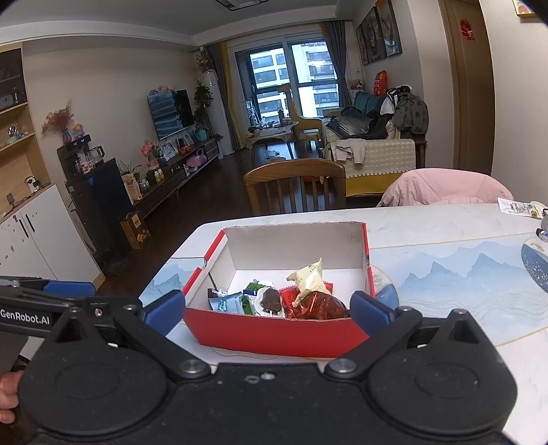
Is it the surface at <274, 167> or the surface at <217, 58> that's farther from the camera? Tell me briefly.
=> Farther: the surface at <217, 58>
Can you estimate how far the surface at <217, 58> is from the surface at <101, 145>? Tell me briefly.
=> 3.156m or so.
What distance separates the surface at <178, 280> from the camera? Answer in a sentence.
=> The camera is 0.571m from the surface at <178, 280>.
